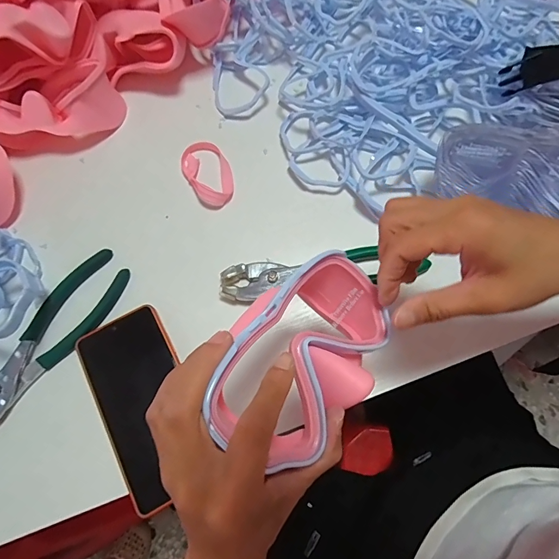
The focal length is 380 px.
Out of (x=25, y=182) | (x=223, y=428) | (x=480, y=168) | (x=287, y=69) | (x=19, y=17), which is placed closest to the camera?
(x=223, y=428)

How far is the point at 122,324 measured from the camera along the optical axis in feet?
1.158

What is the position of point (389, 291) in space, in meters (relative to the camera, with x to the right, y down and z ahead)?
(0.072, 0.008, 0.250)

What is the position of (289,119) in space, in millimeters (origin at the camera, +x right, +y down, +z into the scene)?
(12, -183, 438)

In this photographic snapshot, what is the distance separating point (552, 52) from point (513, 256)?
32.2cm

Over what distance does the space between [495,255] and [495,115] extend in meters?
0.286

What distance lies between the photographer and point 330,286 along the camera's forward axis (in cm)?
28.9

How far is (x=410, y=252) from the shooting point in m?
0.230

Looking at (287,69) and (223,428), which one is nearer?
(223,428)

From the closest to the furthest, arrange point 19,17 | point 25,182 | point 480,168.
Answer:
point 480,168
point 19,17
point 25,182

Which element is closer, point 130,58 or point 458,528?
point 458,528

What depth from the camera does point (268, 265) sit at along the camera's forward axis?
1.231 ft

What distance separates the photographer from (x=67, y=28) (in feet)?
1.267

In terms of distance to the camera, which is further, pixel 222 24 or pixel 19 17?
pixel 222 24

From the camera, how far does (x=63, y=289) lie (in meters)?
0.372

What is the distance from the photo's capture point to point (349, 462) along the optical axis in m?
0.583

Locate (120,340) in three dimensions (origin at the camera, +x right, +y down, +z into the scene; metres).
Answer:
(-0.145, 0.055, 0.348)

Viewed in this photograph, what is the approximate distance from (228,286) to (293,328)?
7.4 cm

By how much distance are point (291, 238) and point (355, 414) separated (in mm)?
304

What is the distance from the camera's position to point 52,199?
1.369 feet

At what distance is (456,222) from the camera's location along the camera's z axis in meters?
0.217

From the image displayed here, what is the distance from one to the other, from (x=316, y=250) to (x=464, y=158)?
0.263 m
